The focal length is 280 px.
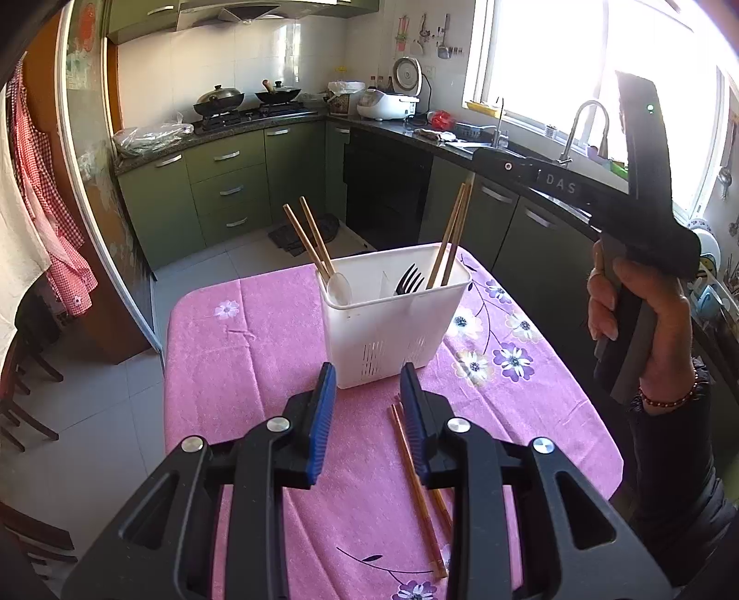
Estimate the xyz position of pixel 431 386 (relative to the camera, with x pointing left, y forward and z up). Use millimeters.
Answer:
(-85, 355, -110)

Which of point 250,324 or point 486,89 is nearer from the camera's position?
point 250,324

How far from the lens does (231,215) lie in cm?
155.1

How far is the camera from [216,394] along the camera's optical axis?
0.319m

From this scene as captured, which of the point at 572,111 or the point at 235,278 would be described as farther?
the point at 235,278

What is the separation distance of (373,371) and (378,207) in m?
1.256

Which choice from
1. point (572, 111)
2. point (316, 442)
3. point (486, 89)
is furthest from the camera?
point (486, 89)

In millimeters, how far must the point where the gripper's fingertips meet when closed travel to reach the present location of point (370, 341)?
147

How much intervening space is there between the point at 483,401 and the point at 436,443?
1.017ft

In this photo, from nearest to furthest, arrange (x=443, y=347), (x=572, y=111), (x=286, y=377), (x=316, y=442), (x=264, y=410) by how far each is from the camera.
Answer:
(x=316, y=442)
(x=264, y=410)
(x=286, y=377)
(x=443, y=347)
(x=572, y=111)

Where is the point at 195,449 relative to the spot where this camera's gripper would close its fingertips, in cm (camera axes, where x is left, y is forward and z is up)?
(5.0, -6.7, -0.8)

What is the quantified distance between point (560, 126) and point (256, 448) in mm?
1700

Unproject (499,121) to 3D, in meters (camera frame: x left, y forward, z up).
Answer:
(-0.644, 1.067, 0.880)

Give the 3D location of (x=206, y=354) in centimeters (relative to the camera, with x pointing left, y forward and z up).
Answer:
(23.3, 36.0, -7.5)

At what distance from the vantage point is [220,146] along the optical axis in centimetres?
122.9

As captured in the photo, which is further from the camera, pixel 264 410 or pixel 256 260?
pixel 256 260

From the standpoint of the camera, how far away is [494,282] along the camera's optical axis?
515mm

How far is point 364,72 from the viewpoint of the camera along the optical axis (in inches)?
62.44

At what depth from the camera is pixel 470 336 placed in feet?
1.370

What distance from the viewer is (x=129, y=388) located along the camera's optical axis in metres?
0.954

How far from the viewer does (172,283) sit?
146.1 cm

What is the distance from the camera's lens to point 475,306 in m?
0.465

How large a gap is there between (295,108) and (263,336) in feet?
5.892

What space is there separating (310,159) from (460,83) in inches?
41.59

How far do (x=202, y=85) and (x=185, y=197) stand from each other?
858mm

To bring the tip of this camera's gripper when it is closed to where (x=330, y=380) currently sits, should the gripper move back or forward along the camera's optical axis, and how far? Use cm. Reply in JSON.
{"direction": "back", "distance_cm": 1.9}

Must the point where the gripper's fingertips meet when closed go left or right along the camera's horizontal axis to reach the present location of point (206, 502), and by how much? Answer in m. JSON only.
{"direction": "left", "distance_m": 0.043}
